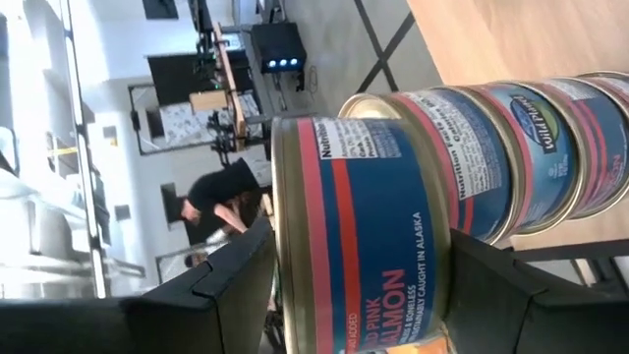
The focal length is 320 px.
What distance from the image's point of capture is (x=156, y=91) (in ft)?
11.859

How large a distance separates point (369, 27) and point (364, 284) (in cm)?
244.6

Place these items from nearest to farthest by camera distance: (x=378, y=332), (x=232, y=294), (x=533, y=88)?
(x=232, y=294), (x=378, y=332), (x=533, y=88)

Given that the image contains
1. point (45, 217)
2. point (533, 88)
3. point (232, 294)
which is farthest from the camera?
point (45, 217)

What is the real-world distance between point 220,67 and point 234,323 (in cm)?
394.7

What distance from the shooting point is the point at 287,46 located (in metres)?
3.474

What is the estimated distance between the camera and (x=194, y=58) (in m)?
3.733

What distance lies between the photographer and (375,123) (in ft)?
0.343

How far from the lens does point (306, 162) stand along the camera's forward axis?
3.46 inches

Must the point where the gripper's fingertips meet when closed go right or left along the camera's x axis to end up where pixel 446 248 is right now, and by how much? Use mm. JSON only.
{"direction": "right", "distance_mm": 24}

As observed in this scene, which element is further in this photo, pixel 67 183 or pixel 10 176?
pixel 67 183

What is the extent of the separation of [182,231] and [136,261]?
0.555 meters

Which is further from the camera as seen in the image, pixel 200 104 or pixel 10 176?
pixel 200 104

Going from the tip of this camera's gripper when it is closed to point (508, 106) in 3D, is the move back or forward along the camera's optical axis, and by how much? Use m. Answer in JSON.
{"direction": "forward", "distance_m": 0.024}

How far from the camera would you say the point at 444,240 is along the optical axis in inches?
3.35

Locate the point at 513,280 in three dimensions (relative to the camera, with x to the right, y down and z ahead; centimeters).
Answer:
(3.9, 2.0, 6.3)

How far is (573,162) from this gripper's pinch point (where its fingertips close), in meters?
0.108

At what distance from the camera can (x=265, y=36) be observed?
3.443 meters

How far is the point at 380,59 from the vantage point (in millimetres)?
2189

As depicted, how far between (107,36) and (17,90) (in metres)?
1.145

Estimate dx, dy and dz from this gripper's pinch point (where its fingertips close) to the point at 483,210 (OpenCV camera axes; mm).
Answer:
(51, -8, 7)

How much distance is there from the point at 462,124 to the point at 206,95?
3862 mm

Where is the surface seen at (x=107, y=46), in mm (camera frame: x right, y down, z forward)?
(-2391, -1520, 3586)

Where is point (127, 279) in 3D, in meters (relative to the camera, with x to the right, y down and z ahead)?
(-2.028, 1.061, 3.362)

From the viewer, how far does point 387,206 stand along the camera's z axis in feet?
0.278

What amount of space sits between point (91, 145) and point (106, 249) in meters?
1.159
